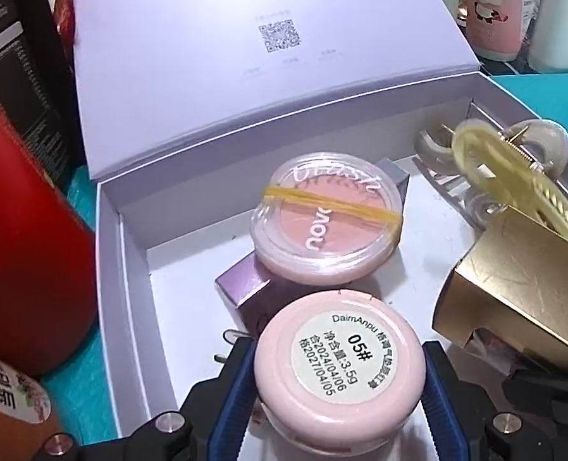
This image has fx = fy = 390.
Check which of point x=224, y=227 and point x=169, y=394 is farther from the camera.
point x=224, y=227
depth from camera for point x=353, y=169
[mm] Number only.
142
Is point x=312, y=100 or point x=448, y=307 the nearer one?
point x=448, y=307
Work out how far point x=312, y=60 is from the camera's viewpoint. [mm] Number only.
186
